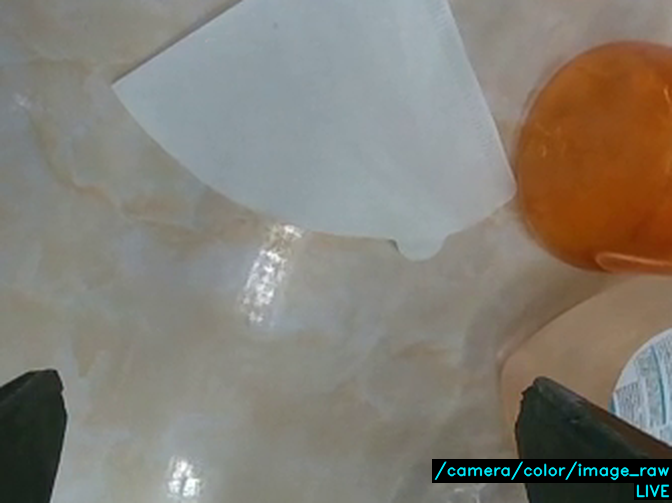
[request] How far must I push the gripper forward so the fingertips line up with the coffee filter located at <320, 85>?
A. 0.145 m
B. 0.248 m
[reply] A
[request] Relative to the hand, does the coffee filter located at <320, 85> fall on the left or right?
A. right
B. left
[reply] A
